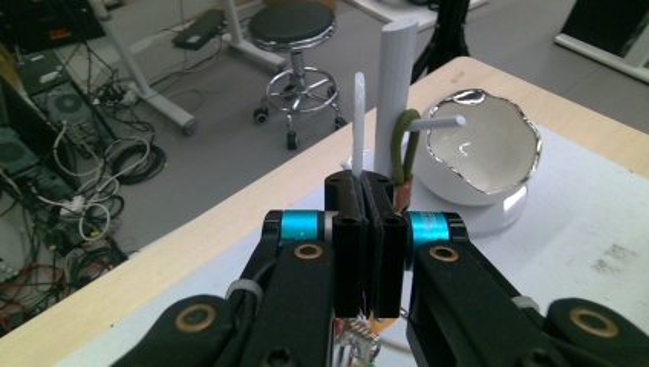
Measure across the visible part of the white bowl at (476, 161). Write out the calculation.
True size ≈ 13.2 cm
Edge pixels: (459, 204), (498, 96)
Size in pixels = √((498 - 459)² + (204 - 96)²) = 115 px
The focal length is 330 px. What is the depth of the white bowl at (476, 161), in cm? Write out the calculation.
Distance = focal length × true size / size in pixels = 330 × 13.2 / 115 = 37.9 cm
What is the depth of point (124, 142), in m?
1.46
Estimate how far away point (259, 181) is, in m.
0.48
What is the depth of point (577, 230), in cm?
38.2
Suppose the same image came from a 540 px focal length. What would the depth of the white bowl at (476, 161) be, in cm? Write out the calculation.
Distance = focal length × true size / size in pixels = 540 × 13.2 / 115 = 62.0 cm
